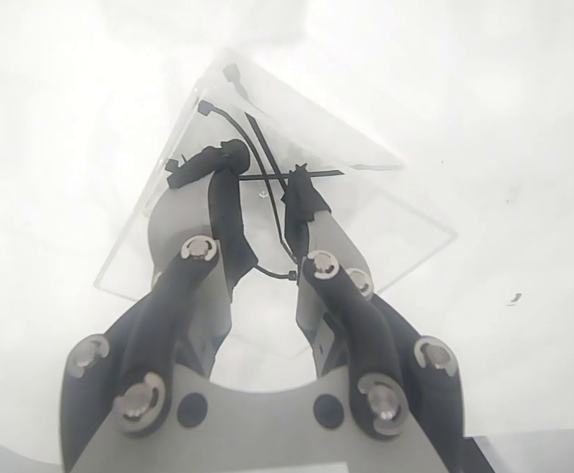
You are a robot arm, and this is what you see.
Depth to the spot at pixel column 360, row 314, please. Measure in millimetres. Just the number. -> 83
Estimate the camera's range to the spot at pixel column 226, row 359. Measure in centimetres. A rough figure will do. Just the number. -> 25
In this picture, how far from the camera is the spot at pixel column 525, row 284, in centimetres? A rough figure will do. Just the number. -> 20
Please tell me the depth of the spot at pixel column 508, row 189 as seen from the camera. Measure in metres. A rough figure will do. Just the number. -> 0.15
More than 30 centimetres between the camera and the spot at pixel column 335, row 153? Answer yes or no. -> no
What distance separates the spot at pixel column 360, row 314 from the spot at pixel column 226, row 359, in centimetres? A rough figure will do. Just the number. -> 19
